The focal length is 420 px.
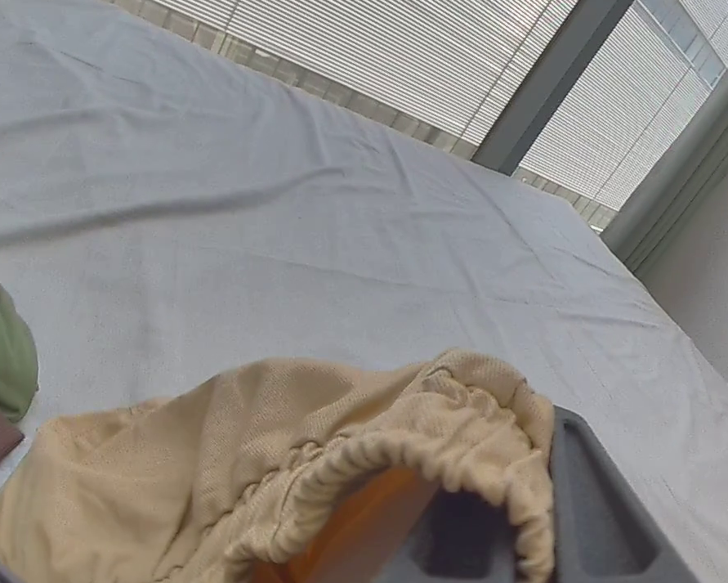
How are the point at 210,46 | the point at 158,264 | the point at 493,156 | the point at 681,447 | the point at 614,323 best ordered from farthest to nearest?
the point at 493,156 > the point at 210,46 > the point at 614,323 > the point at 681,447 > the point at 158,264

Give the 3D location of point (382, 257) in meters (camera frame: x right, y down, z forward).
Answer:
(0.028, -0.053, 0.676)

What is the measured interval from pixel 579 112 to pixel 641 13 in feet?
1.472

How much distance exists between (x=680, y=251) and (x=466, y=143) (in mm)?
1230

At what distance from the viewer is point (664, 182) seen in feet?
4.658

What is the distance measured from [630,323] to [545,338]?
1.247 ft

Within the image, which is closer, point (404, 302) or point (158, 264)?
point (158, 264)

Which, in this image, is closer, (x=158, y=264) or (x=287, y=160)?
(x=158, y=264)

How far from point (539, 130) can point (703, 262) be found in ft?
3.614

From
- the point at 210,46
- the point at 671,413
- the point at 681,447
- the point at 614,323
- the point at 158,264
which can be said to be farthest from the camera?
the point at 210,46

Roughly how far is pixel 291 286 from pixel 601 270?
0.942m

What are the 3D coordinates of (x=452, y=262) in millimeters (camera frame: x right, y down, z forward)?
(157, -51, 761)

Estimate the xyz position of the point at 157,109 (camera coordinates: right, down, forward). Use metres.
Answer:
(-0.355, -0.270, 0.662)

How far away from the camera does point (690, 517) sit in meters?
0.468

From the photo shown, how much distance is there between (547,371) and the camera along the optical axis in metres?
0.633

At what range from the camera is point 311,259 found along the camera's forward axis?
0.597 m

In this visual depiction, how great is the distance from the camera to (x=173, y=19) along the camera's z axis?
0.970m

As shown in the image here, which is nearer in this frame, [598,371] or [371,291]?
[371,291]

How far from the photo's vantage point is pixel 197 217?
1.801 feet

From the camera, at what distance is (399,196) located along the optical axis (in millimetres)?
860

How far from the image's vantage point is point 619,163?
1512mm

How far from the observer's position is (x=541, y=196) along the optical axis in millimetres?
1368
